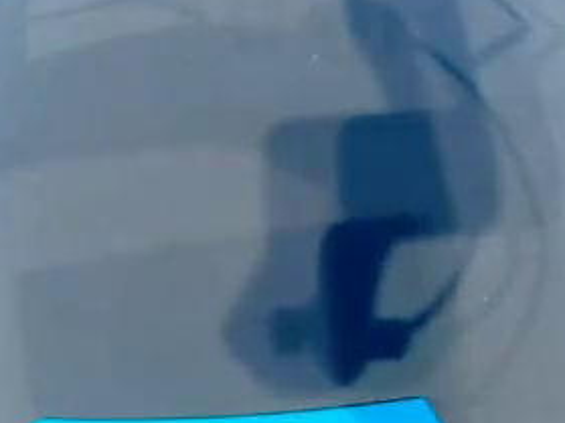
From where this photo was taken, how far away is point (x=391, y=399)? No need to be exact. 0.30 meters
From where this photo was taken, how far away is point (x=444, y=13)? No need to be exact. 0.34 meters
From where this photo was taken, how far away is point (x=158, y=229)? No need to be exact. 0.34 meters
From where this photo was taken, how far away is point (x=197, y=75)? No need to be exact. 0.36 meters
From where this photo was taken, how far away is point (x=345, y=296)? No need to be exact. 0.32 meters
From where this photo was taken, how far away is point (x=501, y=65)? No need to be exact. 0.33 meters
